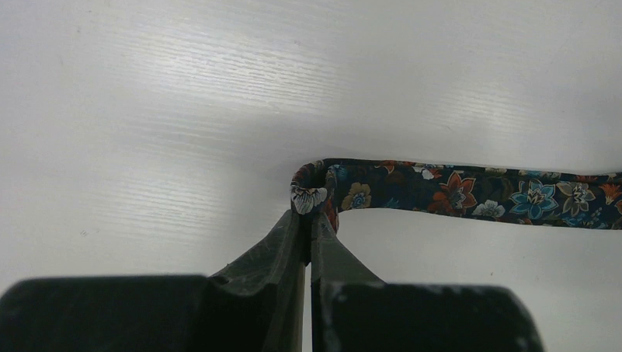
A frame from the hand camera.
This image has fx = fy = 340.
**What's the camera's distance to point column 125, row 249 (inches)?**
9.0 inches.

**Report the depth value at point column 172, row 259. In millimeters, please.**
235 millimeters.

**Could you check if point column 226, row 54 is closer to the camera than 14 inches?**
Yes.

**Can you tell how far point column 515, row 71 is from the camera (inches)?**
9.5 inches.

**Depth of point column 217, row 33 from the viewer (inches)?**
8.4 inches.

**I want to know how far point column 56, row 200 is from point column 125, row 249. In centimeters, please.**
5.2 centimeters.

